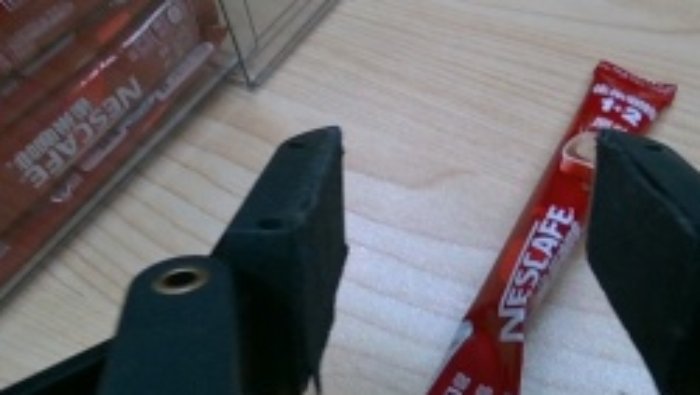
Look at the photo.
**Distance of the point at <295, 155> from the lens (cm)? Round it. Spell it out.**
ten centimetres

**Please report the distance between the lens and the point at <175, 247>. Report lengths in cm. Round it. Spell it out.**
eighteen centimetres

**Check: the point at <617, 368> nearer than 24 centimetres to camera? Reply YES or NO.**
YES

